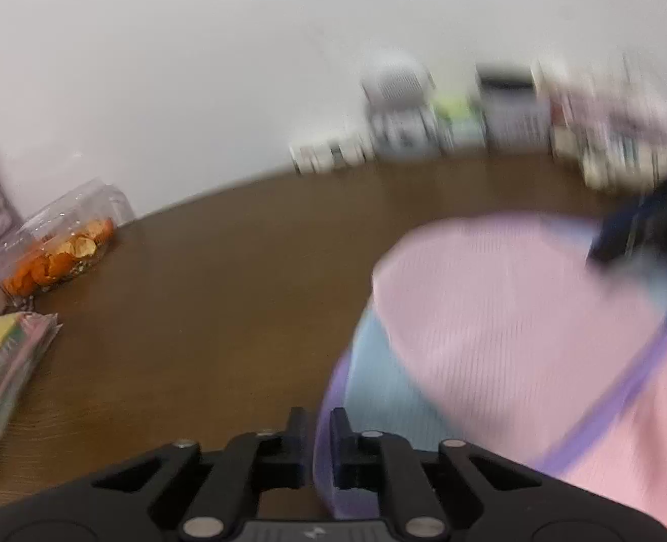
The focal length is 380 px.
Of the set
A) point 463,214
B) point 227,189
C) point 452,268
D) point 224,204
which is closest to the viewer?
point 452,268

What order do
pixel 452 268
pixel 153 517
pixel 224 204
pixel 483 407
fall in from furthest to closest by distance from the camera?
1. pixel 224 204
2. pixel 452 268
3. pixel 483 407
4. pixel 153 517

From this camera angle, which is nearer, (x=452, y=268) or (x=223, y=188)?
(x=452, y=268)

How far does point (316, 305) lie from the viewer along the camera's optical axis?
25.2cm

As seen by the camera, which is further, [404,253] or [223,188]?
[223,188]

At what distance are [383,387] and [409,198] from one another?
0.725 feet

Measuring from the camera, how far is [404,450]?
0.298 ft

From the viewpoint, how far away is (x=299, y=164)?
482 millimetres

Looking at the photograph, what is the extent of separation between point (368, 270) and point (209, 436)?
6.13 inches

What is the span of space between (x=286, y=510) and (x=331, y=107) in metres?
0.47

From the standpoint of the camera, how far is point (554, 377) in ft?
0.52

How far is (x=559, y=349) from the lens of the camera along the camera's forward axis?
0.17 metres

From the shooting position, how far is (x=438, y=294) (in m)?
0.23

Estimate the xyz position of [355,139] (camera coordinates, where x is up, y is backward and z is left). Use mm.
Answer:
(170, -467, -29)

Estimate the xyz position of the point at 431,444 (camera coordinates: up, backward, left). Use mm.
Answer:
(-75, -150, -44)

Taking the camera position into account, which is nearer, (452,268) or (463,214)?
(452,268)

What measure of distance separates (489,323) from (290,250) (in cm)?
17.8

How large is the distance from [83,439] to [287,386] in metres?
0.15

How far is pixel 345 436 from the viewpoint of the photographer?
0.11m

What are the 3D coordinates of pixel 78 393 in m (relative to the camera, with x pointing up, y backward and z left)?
(-0.087, -0.231, 0.195)

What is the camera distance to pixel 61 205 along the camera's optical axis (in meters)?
0.47

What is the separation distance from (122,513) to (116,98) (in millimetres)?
541

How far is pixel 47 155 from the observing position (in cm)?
44.4
